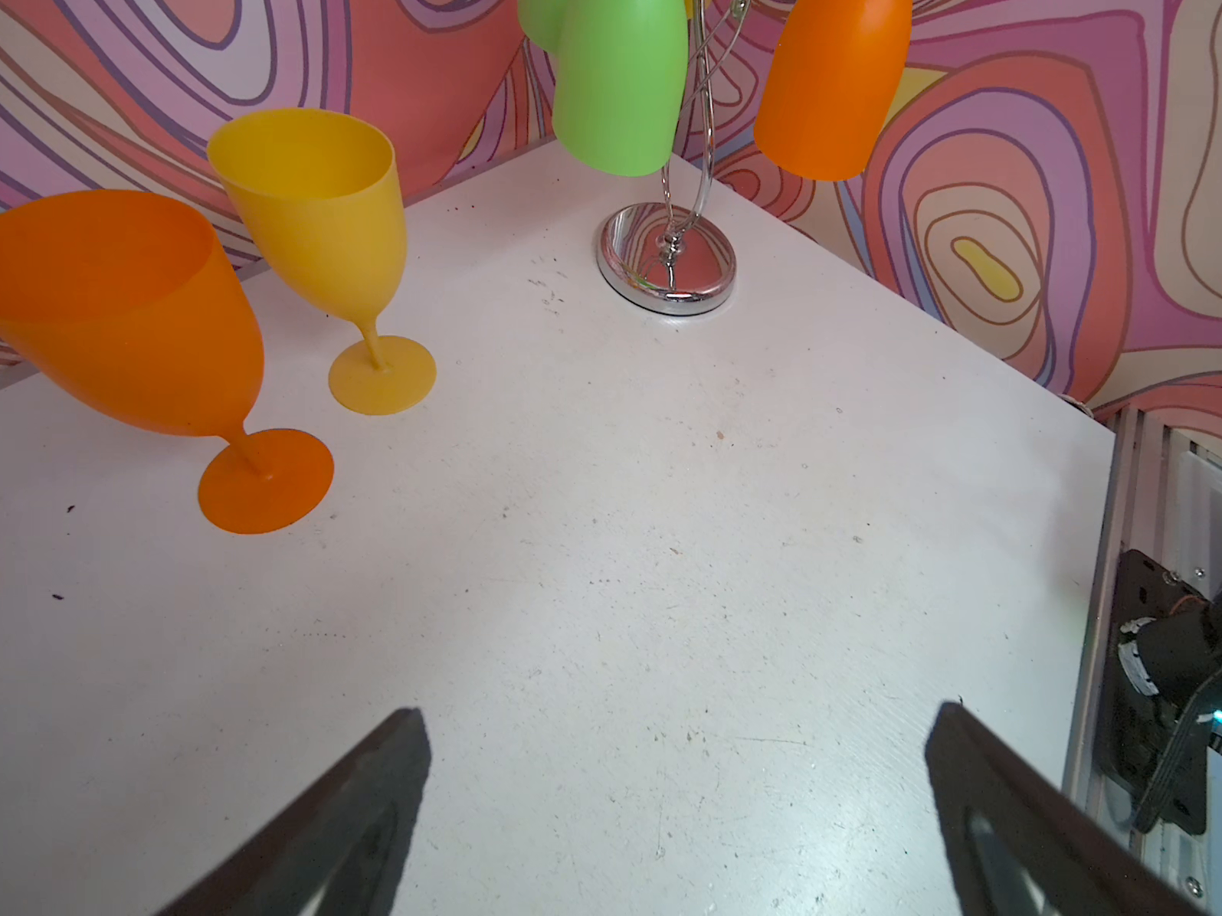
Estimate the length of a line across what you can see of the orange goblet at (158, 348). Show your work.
True span ≈ 8.1 cm
Opposite edges: (103, 412), (231, 267)
Span in pixels = sqrt((231 - 103)^2 + (412 - 267)^2) = 193 px
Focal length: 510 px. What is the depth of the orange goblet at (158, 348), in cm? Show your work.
Depth = focal length * true span / span in pixels = 510 * 8.1 / 193 = 21.4 cm
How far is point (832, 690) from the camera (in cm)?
34.6
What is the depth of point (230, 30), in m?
0.373
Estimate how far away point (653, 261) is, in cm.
51.9
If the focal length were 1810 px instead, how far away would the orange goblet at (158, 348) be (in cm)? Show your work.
Depth = focal length * true span / span in pixels = 1810 * 8.1 / 193 = 76.0 cm
